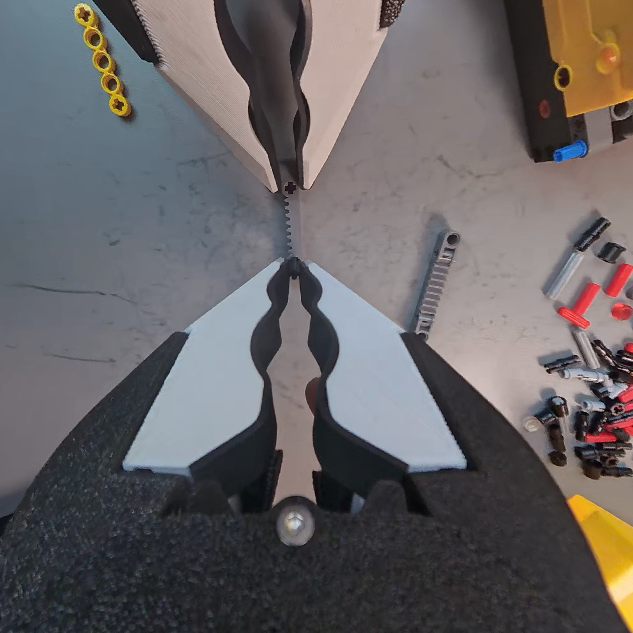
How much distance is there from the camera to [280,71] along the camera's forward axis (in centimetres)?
13.8

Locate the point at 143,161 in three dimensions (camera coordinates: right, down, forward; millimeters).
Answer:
(-77, -69, 148)

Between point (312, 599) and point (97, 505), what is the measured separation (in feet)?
0.122

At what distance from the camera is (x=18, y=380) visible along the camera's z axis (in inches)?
7.23

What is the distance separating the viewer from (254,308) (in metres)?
0.103

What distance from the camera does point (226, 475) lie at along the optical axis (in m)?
0.068

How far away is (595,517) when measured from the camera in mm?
190

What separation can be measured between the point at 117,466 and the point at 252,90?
0.340 ft

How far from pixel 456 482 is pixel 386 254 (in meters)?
0.119

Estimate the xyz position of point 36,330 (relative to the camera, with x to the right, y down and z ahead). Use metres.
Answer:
(-0.144, 0.006, 0.174)

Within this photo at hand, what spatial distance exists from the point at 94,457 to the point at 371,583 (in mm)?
51

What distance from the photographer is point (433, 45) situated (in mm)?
137

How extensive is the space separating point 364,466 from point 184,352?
0.163 feet

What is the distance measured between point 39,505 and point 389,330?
0.267ft

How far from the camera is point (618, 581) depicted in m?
0.171

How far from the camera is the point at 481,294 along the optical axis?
176mm

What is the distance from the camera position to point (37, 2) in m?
0.125

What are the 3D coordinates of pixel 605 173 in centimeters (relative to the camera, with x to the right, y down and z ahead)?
(12.7, -6.4, 15.7)
